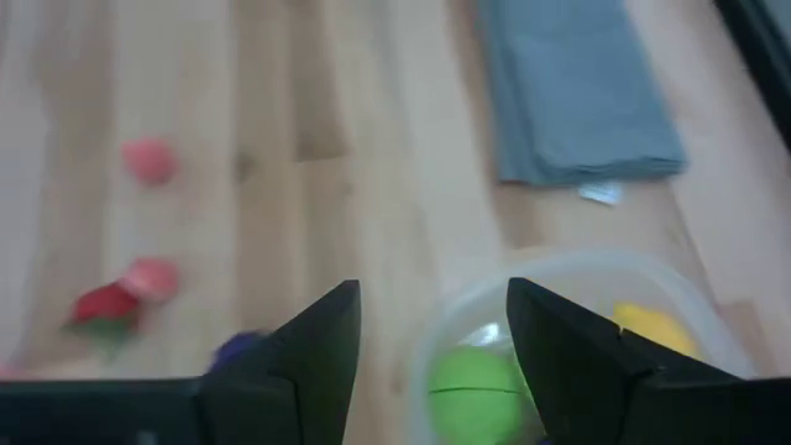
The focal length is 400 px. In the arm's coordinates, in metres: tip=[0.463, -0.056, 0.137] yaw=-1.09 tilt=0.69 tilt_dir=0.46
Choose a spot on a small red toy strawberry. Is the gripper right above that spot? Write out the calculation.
Small red toy strawberry: pixel (105, 310)
Where the gripper would land: (409, 333)
Offset right in the image ≈ -0.175 m
Offset up in the image ≈ 0.010 m
Image right, in the arm's axes = (cos(yaw), sin(yaw)) = (cos(-1.09), sin(-1.09)) = (0.462, -0.887)
Image up, in the arm's axes = (-sin(yaw), cos(yaw)) = (0.887, 0.462)
Move = offset right × image right + offset up × image up = -0.175 × (0.462, -0.887) + 0.010 × (0.887, 0.462) = (-0.072, 0.160) m
Goal = tip + move = (0.463, -0.056) + (-0.072, 0.160) = (0.391, 0.104) m
Distance to move = √((-0.072)² + 0.160²) = 0.175 m
Lined up (within 0.02 m)? 0.175 ≥ 0.02, so no
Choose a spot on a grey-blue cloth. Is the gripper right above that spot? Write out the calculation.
Grey-blue cloth: pixel (586, 131)
Where the gripper would land: (409, 333)
Offset right in the image ≈ 0.124 m
Offset up in the image ≈ 0.136 m
Image right, in the arm's axes = (cos(yaw), sin(yaw)) = (cos(-1.09), sin(-1.09)) = (0.462, -0.887)
Image up, in the arm's axes = (-sin(yaw), cos(yaw)) = (0.887, 0.462)
Move = offset right × image right + offset up × image up = 0.124 × (0.462, -0.887) + 0.136 × (0.887, 0.462) = (0.178, -0.047) m
Goal = tip + move = (0.463, -0.056) + (0.178, -0.047) = (0.641, -0.103) m
Distance to move = √(0.178² + (-0.047)²) = 0.184 m
Lined up (within 0.02 m)? 0.184 ≥ 0.02, so no
